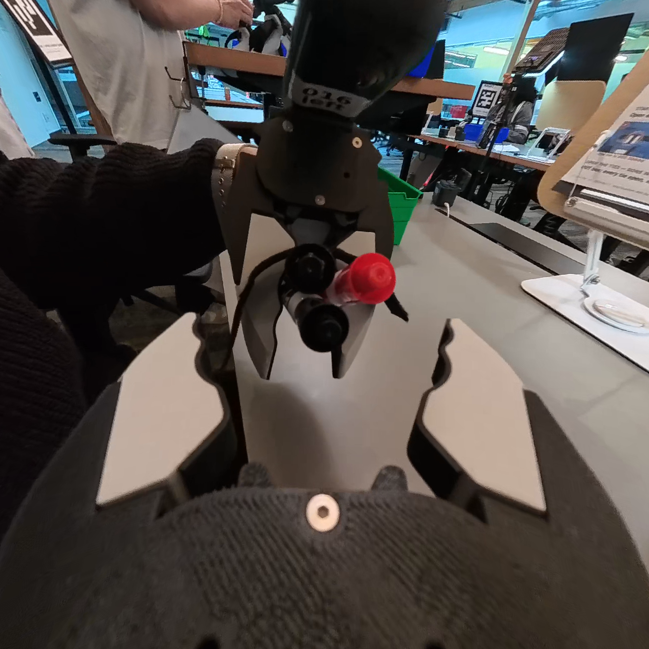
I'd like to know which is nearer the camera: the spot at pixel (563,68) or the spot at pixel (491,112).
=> spot at pixel (563,68)
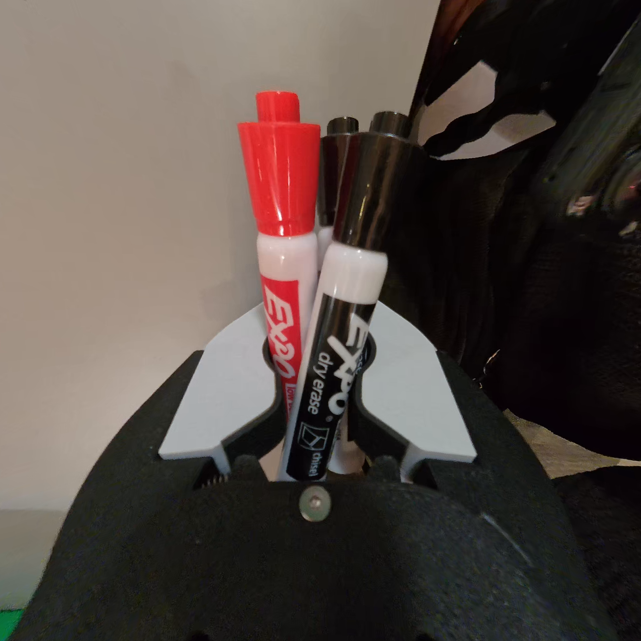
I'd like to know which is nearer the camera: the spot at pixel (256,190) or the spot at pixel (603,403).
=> spot at pixel (256,190)
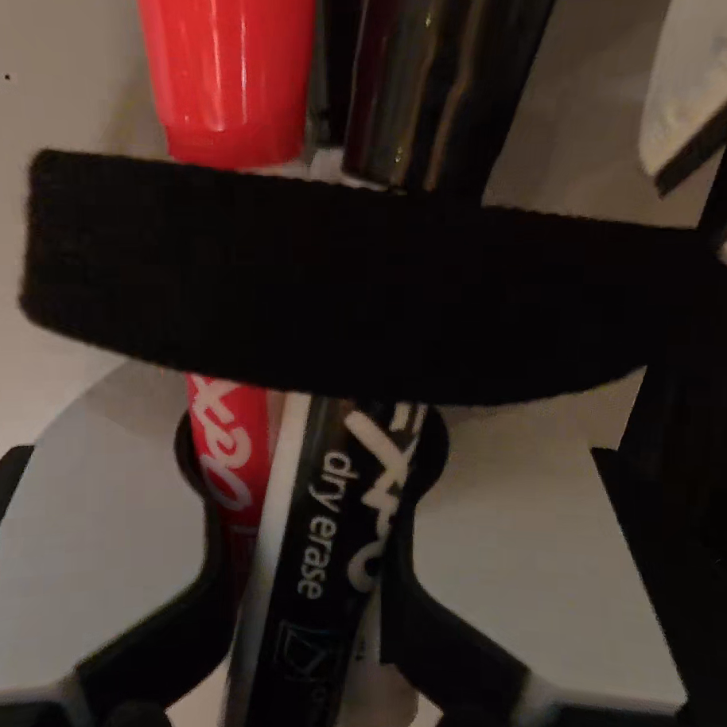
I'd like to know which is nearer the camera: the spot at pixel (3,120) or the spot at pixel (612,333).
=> spot at pixel (612,333)
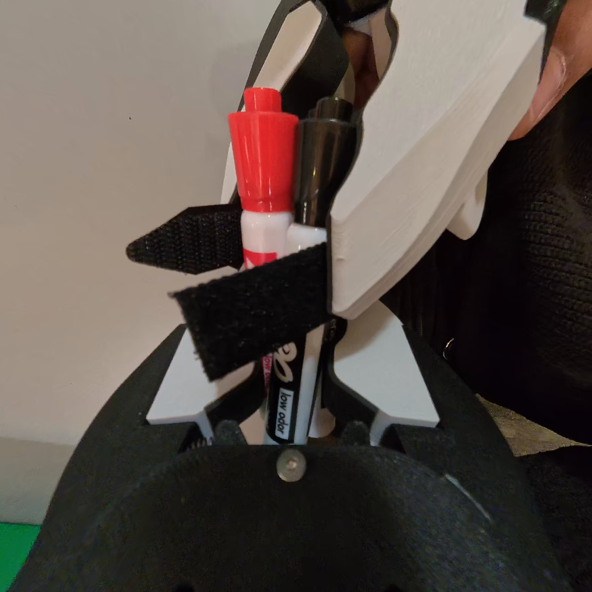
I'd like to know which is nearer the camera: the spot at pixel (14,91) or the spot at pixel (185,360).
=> spot at pixel (185,360)
